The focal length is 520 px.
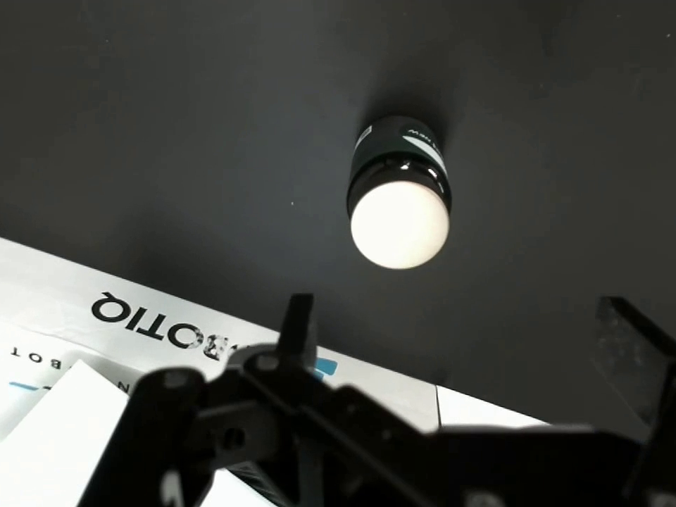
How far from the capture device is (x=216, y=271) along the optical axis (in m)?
0.453

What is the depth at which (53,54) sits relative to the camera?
37.1 cm

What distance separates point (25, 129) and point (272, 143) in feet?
0.615

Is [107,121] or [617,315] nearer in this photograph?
[617,315]

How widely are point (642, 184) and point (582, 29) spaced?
0.127 metres

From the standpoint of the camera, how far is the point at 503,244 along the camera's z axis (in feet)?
1.365

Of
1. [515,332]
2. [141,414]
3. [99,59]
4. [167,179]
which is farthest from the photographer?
[515,332]

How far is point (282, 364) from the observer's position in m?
0.114

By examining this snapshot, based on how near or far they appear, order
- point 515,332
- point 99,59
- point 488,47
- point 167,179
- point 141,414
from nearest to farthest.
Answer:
point 141,414 < point 488,47 < point 99,59 < point 167,179 < point 515,332

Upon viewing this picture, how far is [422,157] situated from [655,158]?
197mm

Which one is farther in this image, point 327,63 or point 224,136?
point 224,136

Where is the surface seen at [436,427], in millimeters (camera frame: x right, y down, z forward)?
(92, 163, 477)

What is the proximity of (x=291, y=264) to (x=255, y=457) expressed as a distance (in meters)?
0.330

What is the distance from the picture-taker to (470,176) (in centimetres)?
38.8

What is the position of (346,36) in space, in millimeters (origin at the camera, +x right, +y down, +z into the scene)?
(6, -146, 347)

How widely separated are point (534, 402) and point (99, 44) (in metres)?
0.484

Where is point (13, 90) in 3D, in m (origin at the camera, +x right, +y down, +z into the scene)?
(-0.235, -0.118, 0.387)

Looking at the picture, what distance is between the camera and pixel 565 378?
0.485 meters

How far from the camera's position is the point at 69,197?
42.8 cm

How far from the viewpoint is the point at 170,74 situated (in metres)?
0.370

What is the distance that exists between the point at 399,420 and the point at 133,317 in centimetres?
39.0

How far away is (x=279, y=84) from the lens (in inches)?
14.46
